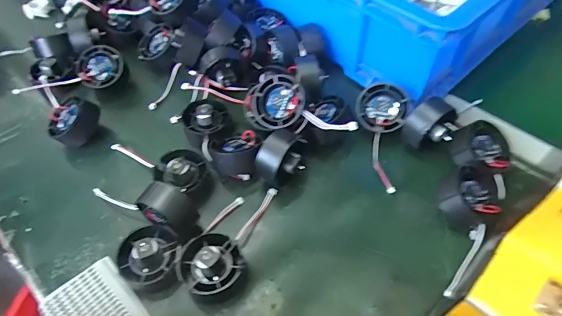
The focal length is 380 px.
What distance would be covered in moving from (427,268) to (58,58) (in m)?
0.485

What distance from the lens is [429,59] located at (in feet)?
1.190

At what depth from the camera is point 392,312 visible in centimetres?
29.8

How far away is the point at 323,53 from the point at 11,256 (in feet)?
1.254

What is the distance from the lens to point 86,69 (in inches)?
17.94

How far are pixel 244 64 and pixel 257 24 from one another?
0.074 meters

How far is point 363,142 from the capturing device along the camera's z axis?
0.402 m

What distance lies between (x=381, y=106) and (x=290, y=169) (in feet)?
0.409

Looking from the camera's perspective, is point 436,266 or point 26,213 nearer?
point 436,266

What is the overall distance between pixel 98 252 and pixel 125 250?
0.135 ft

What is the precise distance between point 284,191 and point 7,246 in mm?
258

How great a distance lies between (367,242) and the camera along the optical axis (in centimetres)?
33.9

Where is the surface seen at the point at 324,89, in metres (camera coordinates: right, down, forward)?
(0.056, -0.088, 0.486)

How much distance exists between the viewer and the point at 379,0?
0.364 m

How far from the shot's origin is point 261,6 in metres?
0.523

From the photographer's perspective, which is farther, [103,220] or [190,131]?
[190,131]

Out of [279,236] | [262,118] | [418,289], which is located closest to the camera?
[418,289]

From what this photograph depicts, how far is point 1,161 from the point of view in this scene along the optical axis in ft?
1.355

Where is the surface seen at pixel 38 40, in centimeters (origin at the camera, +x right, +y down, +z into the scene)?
(-30.4, -14.7, 47.5)

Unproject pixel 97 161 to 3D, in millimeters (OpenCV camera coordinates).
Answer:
(-196, 4, 405)

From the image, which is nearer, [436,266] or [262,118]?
[436,266]

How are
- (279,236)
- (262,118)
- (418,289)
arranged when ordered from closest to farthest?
(418,289), (279,236), (262,118)

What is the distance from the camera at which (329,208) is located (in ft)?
1.202
